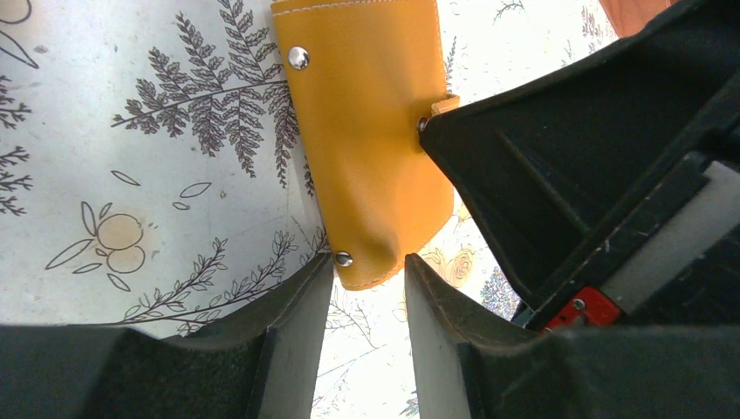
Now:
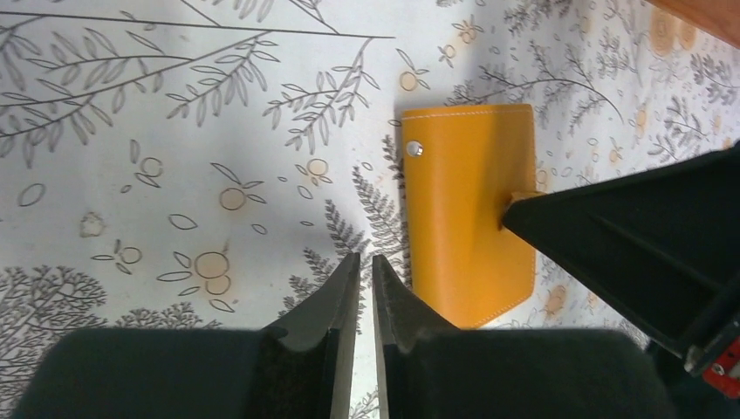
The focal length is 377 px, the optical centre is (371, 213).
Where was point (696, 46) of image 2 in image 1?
out of view
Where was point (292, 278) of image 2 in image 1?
[154, 54]
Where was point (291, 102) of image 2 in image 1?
out of view
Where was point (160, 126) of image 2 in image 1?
out of view
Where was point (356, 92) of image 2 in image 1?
out of view
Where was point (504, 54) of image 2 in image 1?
out of view
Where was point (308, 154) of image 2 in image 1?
out of view
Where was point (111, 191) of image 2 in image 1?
out of view
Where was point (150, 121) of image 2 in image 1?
out of view
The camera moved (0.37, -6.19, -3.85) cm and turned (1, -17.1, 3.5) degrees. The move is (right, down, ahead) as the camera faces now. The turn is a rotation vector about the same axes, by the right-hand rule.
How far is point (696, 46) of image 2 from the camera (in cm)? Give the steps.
Match in image 1: out of view, so can't triangulate
Depth by eye ≈ 29.6 cm
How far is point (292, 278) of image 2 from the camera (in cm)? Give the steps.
Match in image 1: (154, 54)
Lens distortion: small
Without the rotation = (154, 54) rotated by (-1, 17.1, -3.5) degrees = (278, 88)
Parallax in y = 88 − 278 = -190 px
Pixels from centre = 88 − 213 = -125 px
Depth = (focal length × move down − pixels from centre × move ahead) / parallax = (377 × (-6.19) − (-125) × (-3.85)) / (-190) = (-2333.63 − 481.25) / (-190) = -2814.88 / (-190) = 14.8 cm
